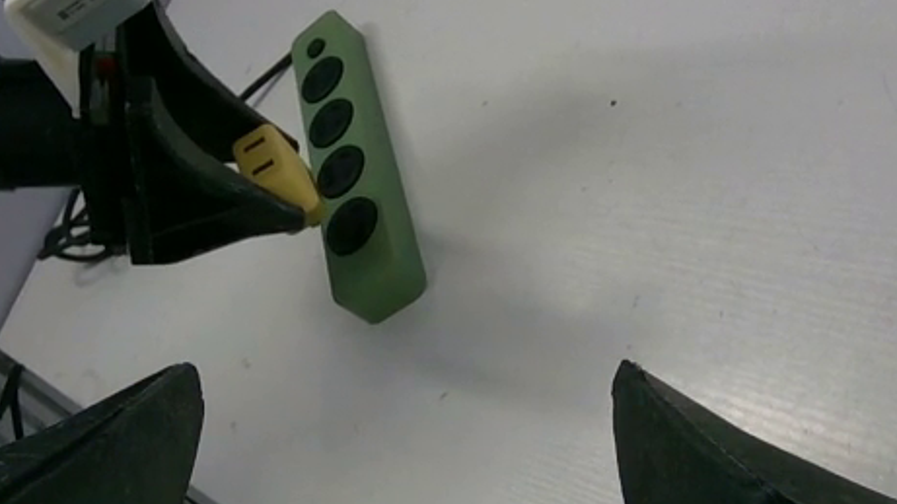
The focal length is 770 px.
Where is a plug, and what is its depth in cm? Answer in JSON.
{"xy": [281, 170], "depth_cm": 38.1}
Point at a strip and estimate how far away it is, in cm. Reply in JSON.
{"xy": [378, 267], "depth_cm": 41.3}
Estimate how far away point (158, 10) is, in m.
0.336
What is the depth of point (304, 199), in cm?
39.1
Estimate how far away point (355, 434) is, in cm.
41.7
